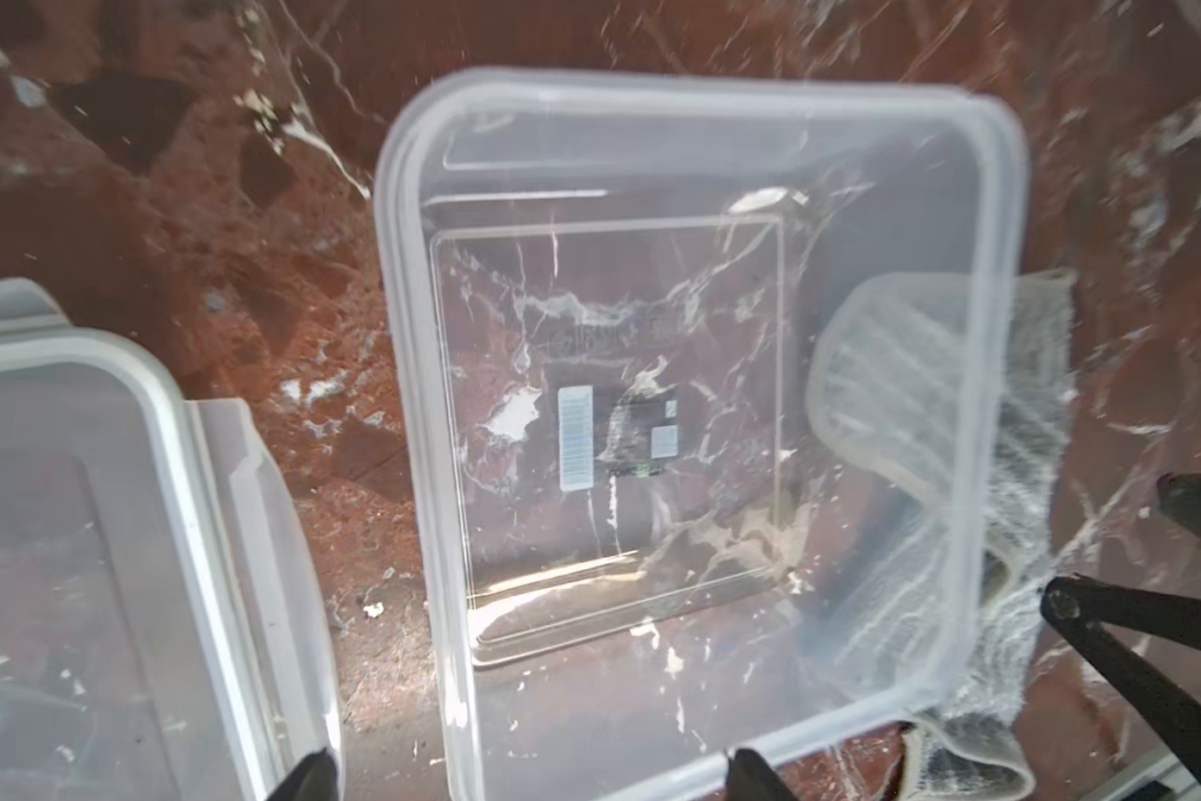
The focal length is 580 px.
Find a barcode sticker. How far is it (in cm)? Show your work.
Pixel: (576, 462)
Edges: (574, 386), (577, 490)
Span in the image = √((577 - 574)² + (490 - 386)²) = 104 px
Physical span ≈ 3.5 cm
Depth = focal length · physical span / span in the image = 580 · 3.5 / 104 = 19.5 cm
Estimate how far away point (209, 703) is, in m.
0.185
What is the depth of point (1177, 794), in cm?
41.7
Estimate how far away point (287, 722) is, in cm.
19.4
